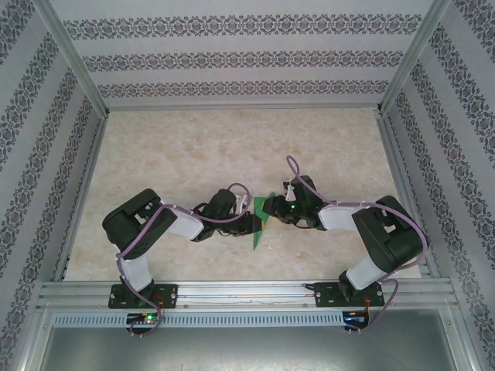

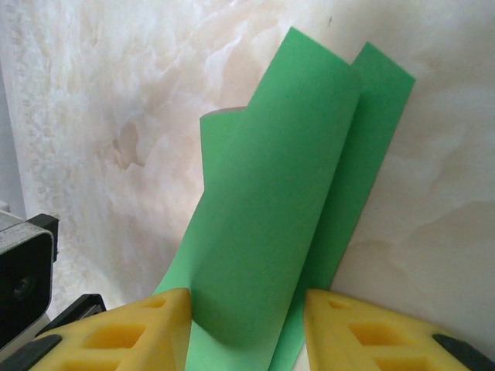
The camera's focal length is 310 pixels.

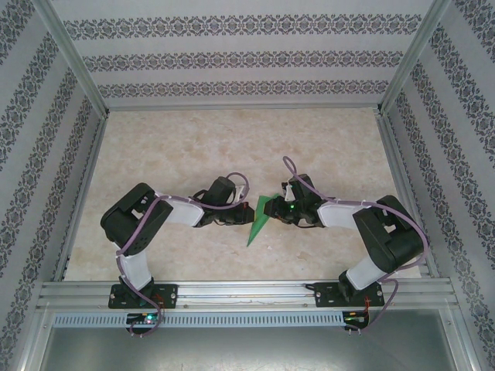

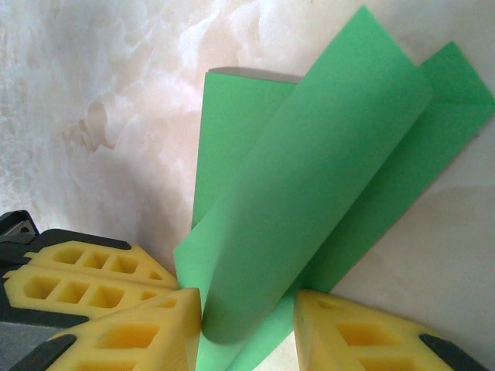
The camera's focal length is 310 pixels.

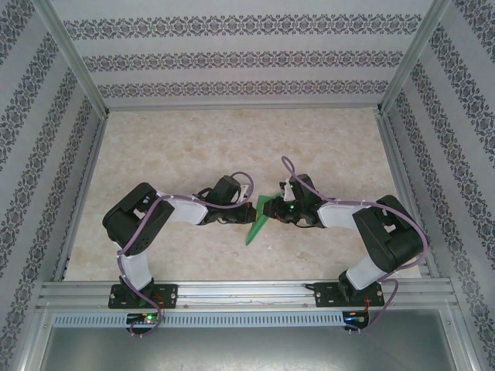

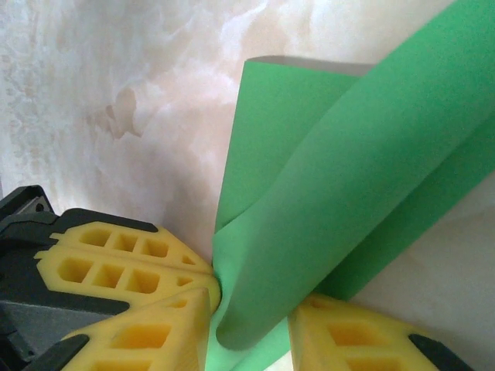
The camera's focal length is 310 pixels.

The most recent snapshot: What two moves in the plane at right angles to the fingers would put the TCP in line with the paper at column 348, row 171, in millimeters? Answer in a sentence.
To face the paper at column 348, row 171 head-on, the hand should translate 21 mm right and 48 mm up.
